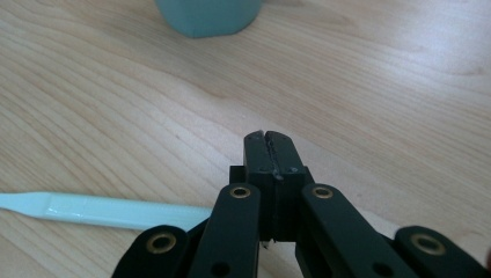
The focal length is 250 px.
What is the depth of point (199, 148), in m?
0.13
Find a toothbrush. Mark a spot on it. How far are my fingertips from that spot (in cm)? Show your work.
Where the fingertips would meet: pixel (264, 153), depth: about 11.2 cm
Toothbrush: pixel (125, 213), depth: about 11.5 cm
Ahead = object depth - fingertip depth = 11.5 - 11.2 = 0.3 cm
Right of the fingertips: about -6.4 cm
Down from the fingertips: about 2.8 cm
Straight-line distance = sqrt(ahead^2 + right^2 + down^2) = sqrt(0.3^2 + (-6.4)^2 + 2.8^2) = 7.0 cm
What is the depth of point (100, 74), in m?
0.16
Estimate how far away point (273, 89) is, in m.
0.15
